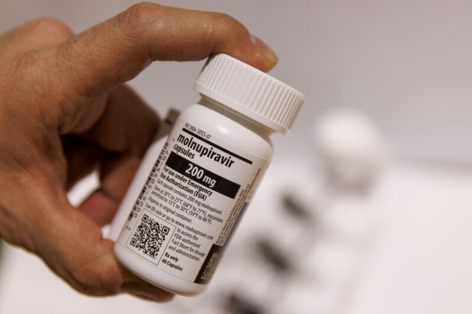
The width of the pill bottle at [205, 175] is 4 cm.
Measured end to end, the pill bottle at [205, 175] is approximately 9 cm.
The maximum extent of the ribbed bottle cap at [250, 92] is roughly 4 cm.
The scene depth at the bottle label at [191, 203] is 21 cm.
